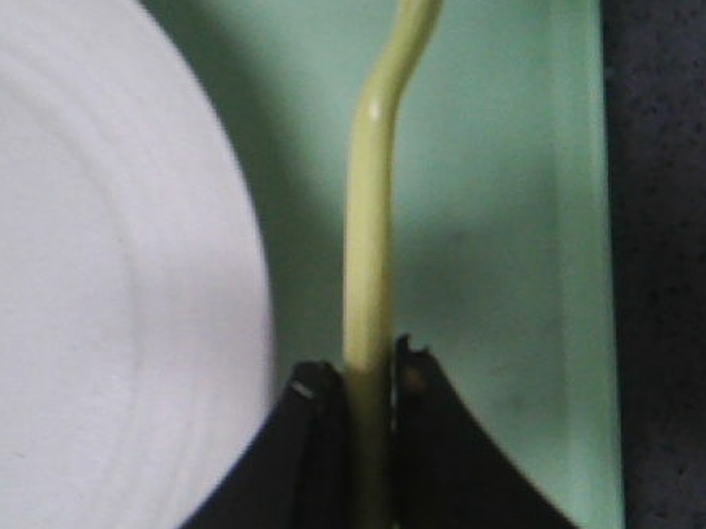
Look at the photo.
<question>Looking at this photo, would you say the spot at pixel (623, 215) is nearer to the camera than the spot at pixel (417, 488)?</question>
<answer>no</answer>
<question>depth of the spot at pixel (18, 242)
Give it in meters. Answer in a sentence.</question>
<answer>I'd say 0.194 m.</answer>
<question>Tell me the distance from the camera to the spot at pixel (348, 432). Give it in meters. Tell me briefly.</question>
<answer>Roughly 0.092 m.</answer>
